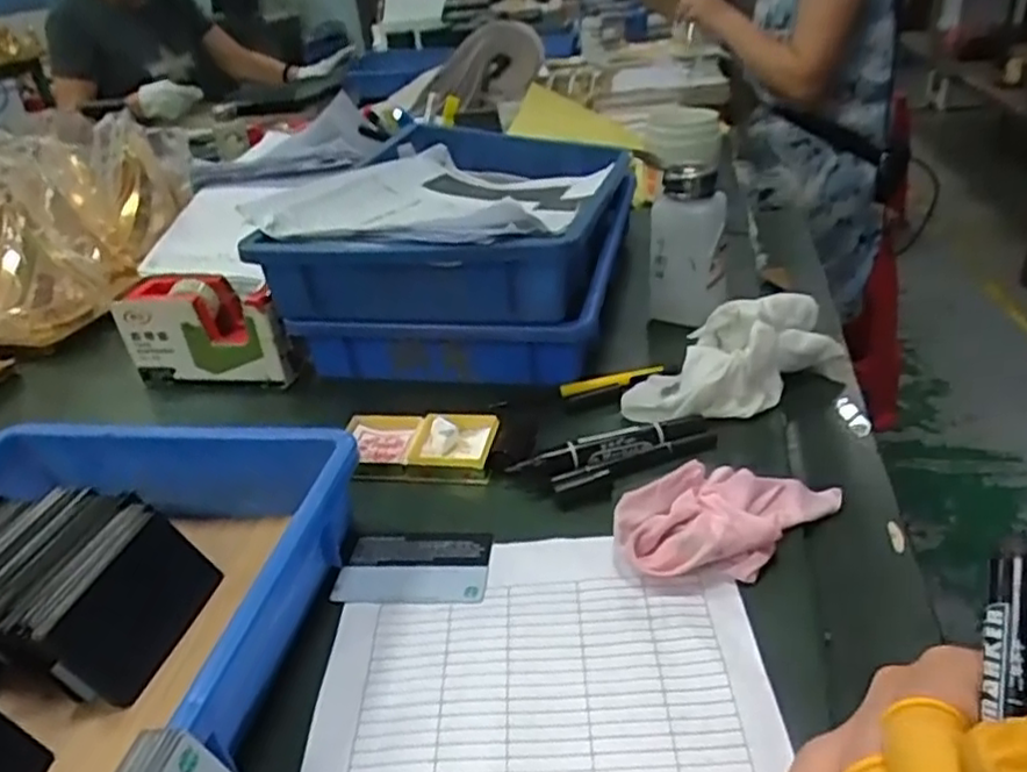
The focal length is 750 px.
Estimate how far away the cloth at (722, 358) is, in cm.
53.9
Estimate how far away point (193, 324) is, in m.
0.60
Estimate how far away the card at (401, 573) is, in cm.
42.5
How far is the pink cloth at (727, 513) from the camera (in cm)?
42.2
